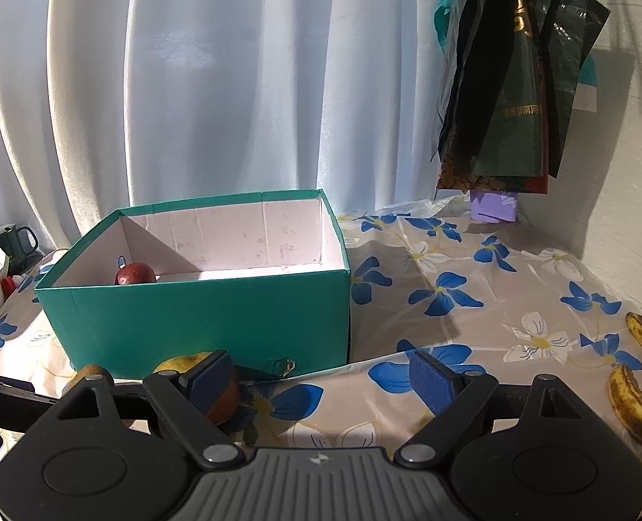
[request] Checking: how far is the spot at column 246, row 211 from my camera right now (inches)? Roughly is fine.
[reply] 17 inches.
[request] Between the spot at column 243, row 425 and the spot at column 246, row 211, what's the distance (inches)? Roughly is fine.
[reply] 11 inches.
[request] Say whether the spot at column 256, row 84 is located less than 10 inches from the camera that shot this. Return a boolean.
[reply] False
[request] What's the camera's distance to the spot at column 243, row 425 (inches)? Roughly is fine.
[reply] 9 inches.
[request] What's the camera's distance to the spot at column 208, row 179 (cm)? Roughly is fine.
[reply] 55 centimetres.
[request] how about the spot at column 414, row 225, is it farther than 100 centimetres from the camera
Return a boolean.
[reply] False
